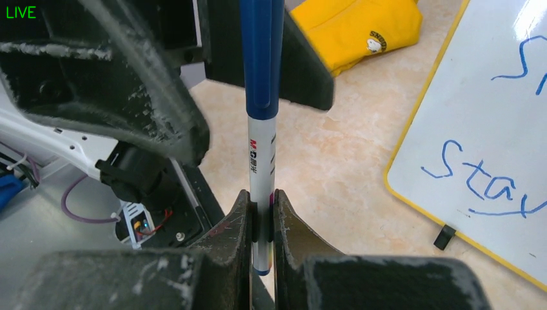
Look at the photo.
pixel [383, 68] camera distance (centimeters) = 55.0
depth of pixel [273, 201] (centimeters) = 12.3
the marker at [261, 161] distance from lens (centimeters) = 10.7
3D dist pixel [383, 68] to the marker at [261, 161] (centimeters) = 52.6
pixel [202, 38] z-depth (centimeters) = 13.1
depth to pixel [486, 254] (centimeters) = 31.6
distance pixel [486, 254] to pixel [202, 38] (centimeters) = 37.3
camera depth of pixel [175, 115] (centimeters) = 7.1
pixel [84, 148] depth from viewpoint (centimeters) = 36.3
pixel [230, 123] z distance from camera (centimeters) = 57.5
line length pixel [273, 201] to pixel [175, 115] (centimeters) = 6.5
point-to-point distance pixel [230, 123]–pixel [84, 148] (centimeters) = 27.2
